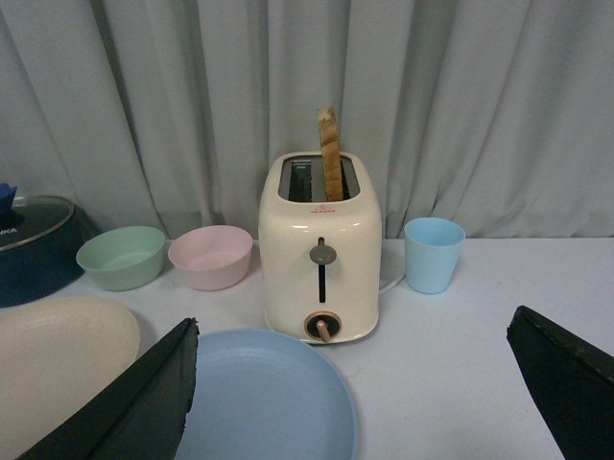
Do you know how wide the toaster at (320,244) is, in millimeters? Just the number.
118
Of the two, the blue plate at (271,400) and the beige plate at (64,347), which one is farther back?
beige plate
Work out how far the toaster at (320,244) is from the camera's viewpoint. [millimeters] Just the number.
347
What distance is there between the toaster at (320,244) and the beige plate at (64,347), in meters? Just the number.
0.317
